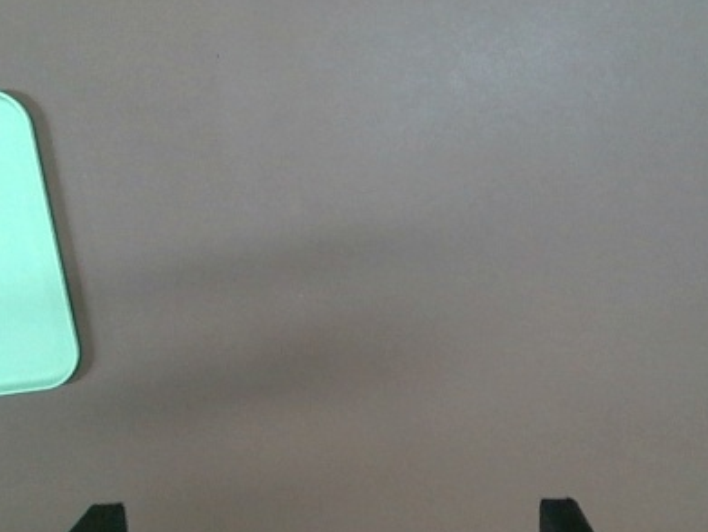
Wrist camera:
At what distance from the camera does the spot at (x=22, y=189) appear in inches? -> 24.3 in
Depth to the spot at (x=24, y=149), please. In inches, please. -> 24.0 in
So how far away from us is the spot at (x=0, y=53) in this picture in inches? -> 23.6 in
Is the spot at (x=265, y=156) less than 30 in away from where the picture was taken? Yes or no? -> yes
